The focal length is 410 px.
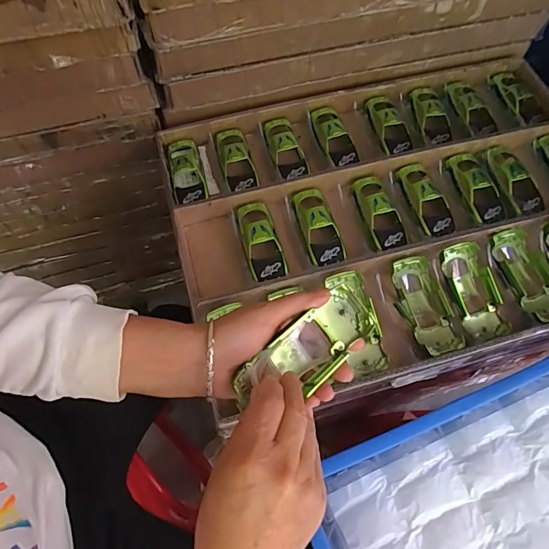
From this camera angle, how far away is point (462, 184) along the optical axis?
62.3cm

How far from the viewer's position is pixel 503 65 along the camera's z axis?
0.732 m

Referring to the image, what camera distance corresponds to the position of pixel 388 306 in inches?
21.67

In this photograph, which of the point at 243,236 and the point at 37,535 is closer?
the point at 37,535

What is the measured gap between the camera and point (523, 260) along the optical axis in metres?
0.588

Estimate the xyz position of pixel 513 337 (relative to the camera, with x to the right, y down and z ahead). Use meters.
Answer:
(0.290, 0.076, 0.499)

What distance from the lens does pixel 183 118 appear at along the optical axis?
25.55 inches

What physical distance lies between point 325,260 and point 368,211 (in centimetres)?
10.0

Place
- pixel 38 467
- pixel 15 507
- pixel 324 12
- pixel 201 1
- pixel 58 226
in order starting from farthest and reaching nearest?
pixel 58 226 → pixel 324 12 → pixel 201 1 → pixel 38 467 → pixel 15 507

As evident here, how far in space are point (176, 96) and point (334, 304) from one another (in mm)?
428

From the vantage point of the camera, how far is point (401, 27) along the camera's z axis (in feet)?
2.070

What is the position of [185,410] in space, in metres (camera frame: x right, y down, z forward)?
(-0.213, 0.326, 0.984)

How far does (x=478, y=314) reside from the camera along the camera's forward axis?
55.4 centimetres

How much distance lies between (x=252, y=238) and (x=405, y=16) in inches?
16.05

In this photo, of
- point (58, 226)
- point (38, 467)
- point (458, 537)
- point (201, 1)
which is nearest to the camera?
point (38, 467)

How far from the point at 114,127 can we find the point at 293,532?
59.9cm

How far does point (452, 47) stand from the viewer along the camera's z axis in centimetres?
69.0

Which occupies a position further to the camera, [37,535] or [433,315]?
[433,315]

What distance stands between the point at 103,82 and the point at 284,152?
0.274m

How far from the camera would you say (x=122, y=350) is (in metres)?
0.313

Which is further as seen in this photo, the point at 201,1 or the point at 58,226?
the point at 58,226

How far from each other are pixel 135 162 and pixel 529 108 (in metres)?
0.689

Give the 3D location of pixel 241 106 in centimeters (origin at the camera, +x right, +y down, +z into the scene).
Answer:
(-5.3, -27.2, 66.3)
